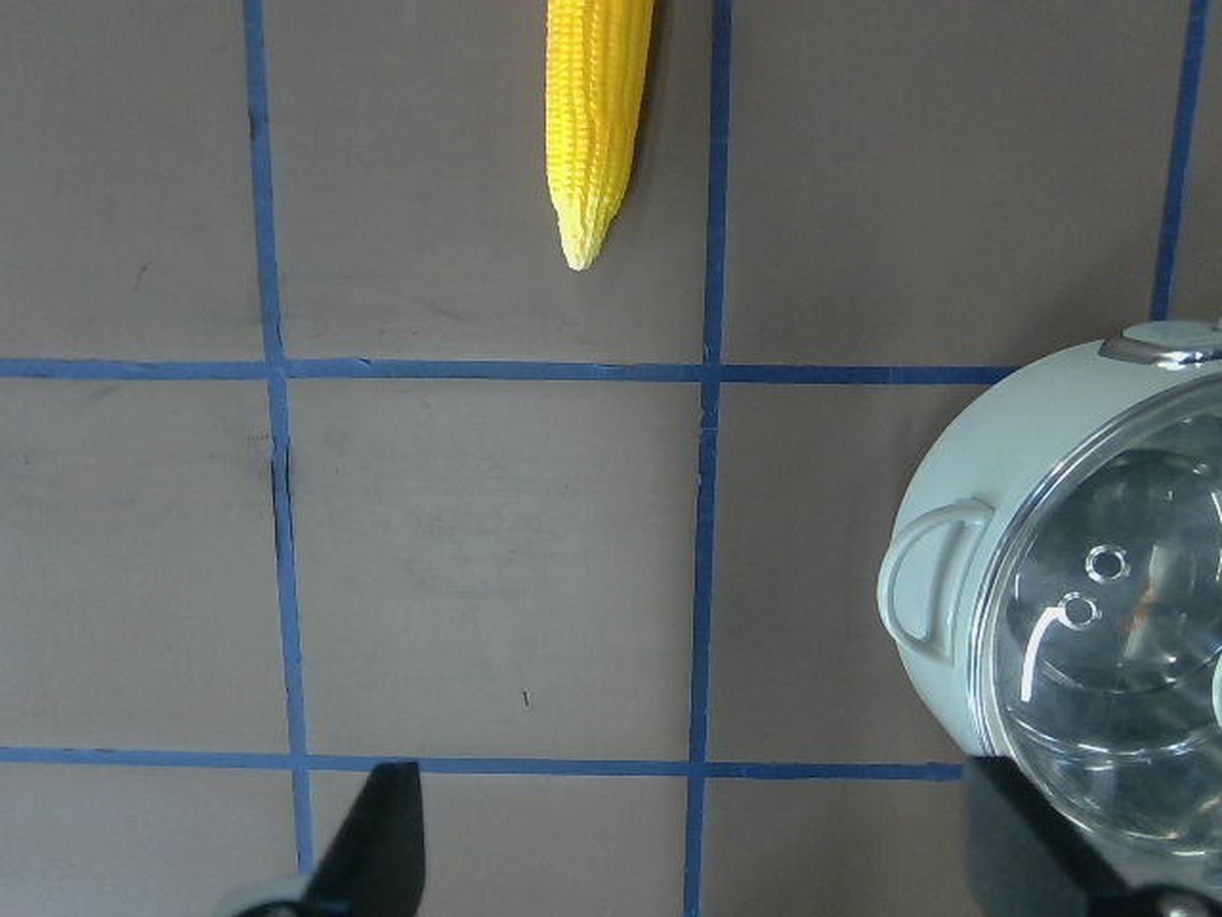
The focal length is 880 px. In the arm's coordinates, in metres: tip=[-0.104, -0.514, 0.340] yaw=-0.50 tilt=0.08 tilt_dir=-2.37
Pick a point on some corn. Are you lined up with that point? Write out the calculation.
Corn: at (596, 37)
Spot straight below the gripper: (652, 453)
Offset right in the image ≈ -0.026 m
Offset up in the image ≈ 0.206 m
Image right, in the arm's axes = (cos(yaw), sin(yaw)) = (cos(-0.50), sin(-0.50)) = (0.878, -0.479)
Image up, in the arm's axes = (-sin(yaw), cos(yaw)) = (0.479, 0.878)
Move = offset right · image right + offset up · image up = -0.026 · (0.878, -0.479) + 0.206 · (0.479, 0.878) = (0.076, 0.193) m
Target = tip + move = (-0.104, -0.514) + (0.076, 0.193) = (-0.028, -0.321) m
Distance to move = √(0.076² + 0.193²) = 0.207 m
Lined up (within 0.02 m)? 0.207 ≥ 0.02, so no
